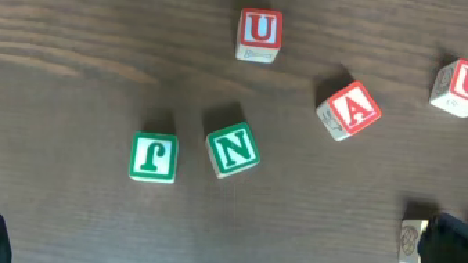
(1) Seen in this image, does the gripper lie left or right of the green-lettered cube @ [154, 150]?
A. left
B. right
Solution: B.
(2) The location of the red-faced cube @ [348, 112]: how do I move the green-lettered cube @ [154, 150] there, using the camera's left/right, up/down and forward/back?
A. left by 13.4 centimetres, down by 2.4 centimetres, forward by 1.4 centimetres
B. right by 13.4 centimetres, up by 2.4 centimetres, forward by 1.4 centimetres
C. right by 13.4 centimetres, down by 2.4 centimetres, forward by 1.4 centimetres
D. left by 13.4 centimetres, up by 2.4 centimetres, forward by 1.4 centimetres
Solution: B.
